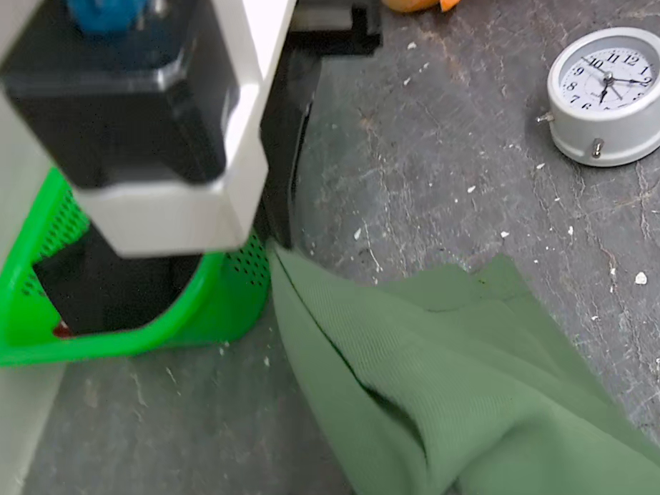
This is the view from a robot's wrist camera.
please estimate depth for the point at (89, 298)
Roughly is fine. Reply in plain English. 43 centimetres or so.
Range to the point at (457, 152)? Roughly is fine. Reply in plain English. About 40 centimetres from the camera.
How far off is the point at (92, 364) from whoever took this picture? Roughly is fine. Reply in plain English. Approximately 54 centimetres.
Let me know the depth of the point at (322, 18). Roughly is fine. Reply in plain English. About 17 centimetres.
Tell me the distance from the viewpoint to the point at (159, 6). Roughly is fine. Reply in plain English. 11 centimetres.
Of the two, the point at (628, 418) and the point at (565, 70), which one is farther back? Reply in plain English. The point at (565, 70) is the farther one.
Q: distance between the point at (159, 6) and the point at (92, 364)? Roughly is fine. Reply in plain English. Just about 50 centimetres.
